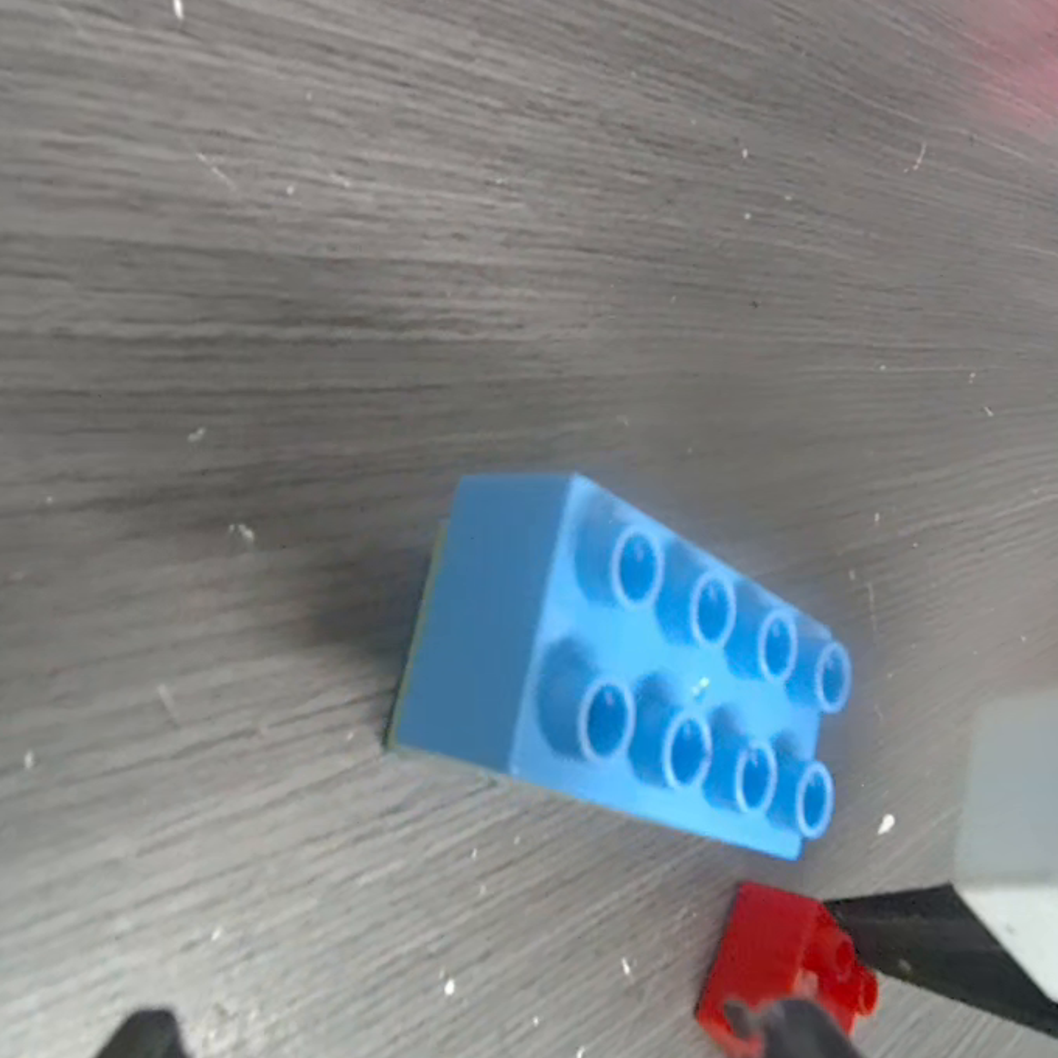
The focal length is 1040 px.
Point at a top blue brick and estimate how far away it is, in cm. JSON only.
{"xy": [606, 671], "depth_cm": 11.7}
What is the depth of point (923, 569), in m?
0.318
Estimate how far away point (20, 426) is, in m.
0.129
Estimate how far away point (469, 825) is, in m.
0.180
